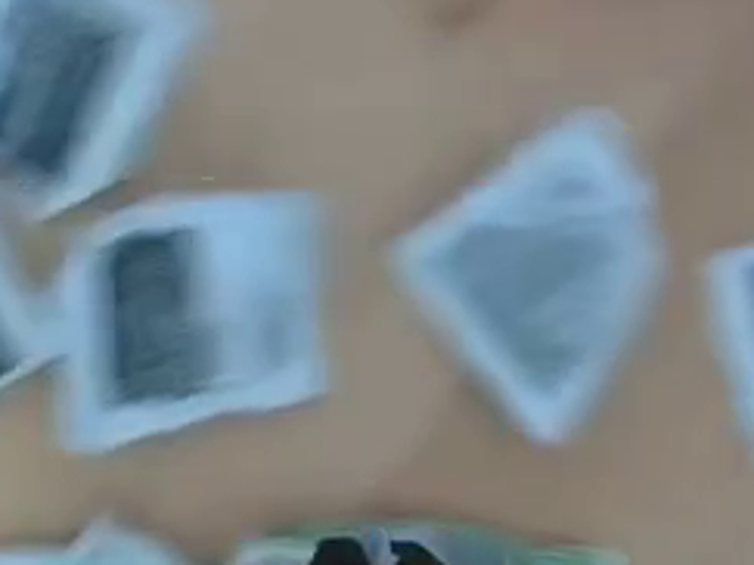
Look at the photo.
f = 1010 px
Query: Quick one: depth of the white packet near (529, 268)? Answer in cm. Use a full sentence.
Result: From the lens, the white packet near (529, 268) is about 21.1 cm away.
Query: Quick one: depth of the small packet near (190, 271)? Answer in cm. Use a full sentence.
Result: In camera coordinates, the small packet near (190, 271) has a depth of 19.8 cm.
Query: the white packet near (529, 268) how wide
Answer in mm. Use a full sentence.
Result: The white packet near (529, 268) is roughly 52 mm across.
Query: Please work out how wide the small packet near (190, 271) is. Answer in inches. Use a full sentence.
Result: To grasp the small packet near (190, 271), the gripper must open about 2.0 in.
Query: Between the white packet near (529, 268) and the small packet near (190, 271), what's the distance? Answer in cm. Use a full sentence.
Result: The direct distance between the white packet near (529, 268) and the small packet near (190, 271) works out to 7.1 cm.
